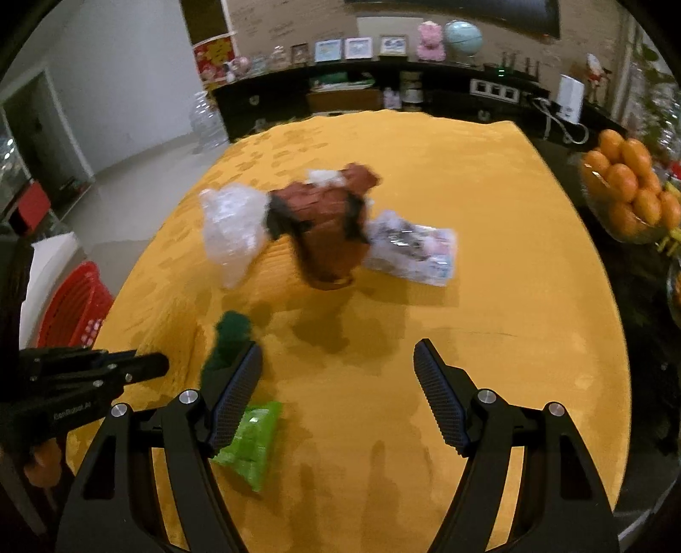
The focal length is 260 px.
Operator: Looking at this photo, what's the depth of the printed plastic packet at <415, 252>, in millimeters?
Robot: 182 millimeters
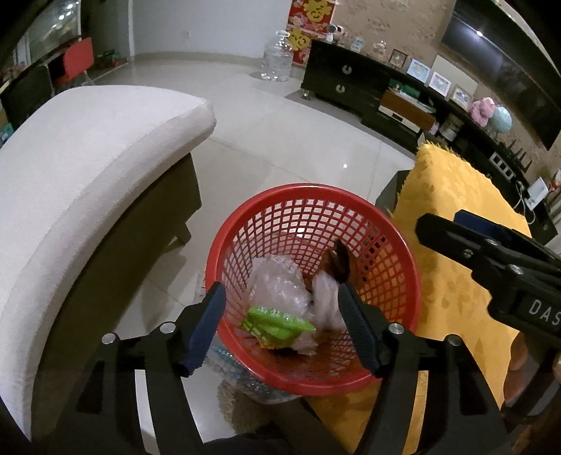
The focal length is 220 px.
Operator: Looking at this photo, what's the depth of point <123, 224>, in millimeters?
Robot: 278 millimeters
